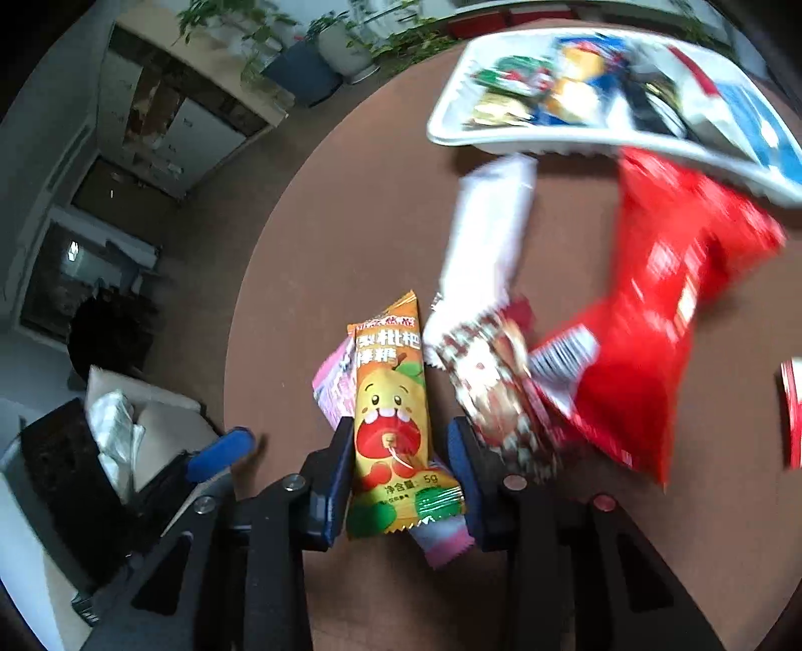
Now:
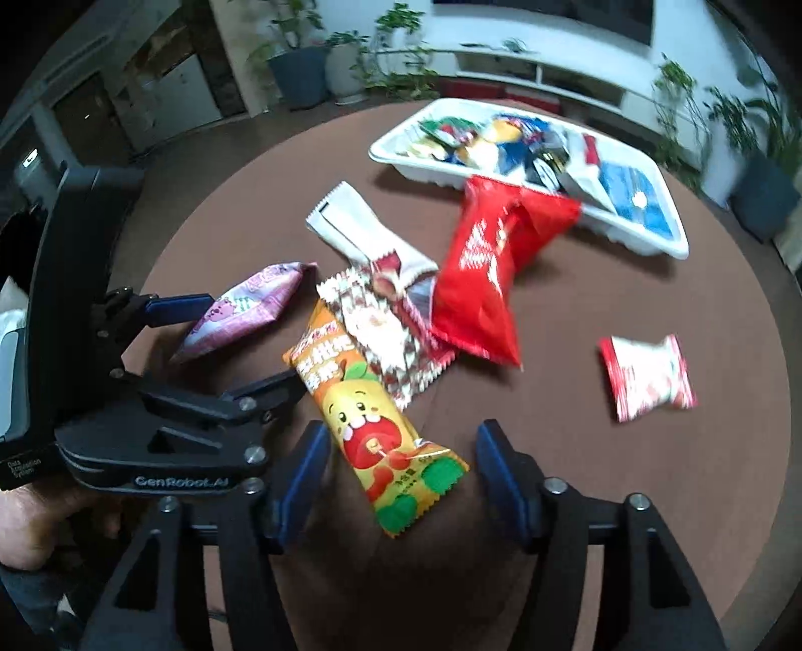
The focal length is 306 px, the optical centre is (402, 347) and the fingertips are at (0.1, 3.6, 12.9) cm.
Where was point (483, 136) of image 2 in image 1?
[564, 75]
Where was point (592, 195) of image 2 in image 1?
[734, 143]
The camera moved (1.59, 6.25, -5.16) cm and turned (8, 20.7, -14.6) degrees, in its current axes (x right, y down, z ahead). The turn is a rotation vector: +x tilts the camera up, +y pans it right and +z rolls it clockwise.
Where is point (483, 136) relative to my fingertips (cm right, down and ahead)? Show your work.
Match in image 1: (564, 75)
Lens distortion: too large to triangulate
Depth by eye: about 21.5 cm
Right of the camera: about 7.2 cm
Down from the camera: about -18.5 cm
From the fingertips = (right, down, depth) - fingertips = (7.2, -18.5, 21.5) - (0.1, 3.6, 12.9) = (7.1, -22.1, 8.6) cm
Is that point where the fingertips would close? no
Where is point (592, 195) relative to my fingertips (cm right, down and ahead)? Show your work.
Match in image 1: (734, 143)
Lens distortion: large, but it mostly cancels out here
Corrected for the turn = (734, 143) rotated by (-8, -20.7, 14.6) degrees = (568, 291)
Parallax in y = 291 - 195 = 96 px
Pixels from centre = 291 - 347 = -56 px
Depth = (focal length * move down - pixels from centre * move ahead) / parallax = (306 * 6.25 - (-56) * (-5.16)) / 96 = (1912.5 - 288.96) / 96 = 1623.54 / 96 = 16.9 cm
Right of the camera: about 13.7 cm
Down from the camera: about -11.0 cm
From the fingertips = (right, down, depth) - fingertips = (13.7, -11.0, 16.9) - (0.1, 3.6, 12.9) = (13.6, -14.6, 4.0) cm
Is that point where the fingertips would close? no
